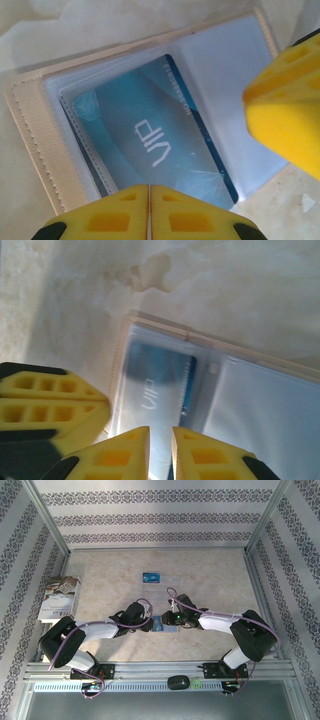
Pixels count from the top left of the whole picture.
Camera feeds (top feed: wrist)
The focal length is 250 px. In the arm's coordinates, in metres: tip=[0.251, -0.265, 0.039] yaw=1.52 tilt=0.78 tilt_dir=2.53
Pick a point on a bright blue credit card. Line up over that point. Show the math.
Bright blue credit card: pixel (152, 135)
Going straight down, the gripper lands at: (122, 188)
Offset right in the picture ≈ 0.009 m
Offset up in the picture ≈ 0.024 m
Picture right, in the arm's axes = (cos(yaw), sin(yaw)) = (cos(1.52), sin(1.52)) = (0.051, 0.999)
Picture up, in the arm's axes = (-sin(yaw), cos(yaw)) = (-0.999, 0.051)
Move = offset right × picture right + offset up × picture up = 0.009 × (0.051, 0.999) + 0.024 × (-0.999, 0.051) = (-0.024, 0.010) m
Goal = tip + move = (0.251, -0.265) + (-0.024, 0.010) = (0.227, -0.255) m
Length of the move = √((-0.024)² + 0.010²) = 0.026 m
Lined up to begin with (within 0.02 m)? 0.026 ≥ 0.02, so no
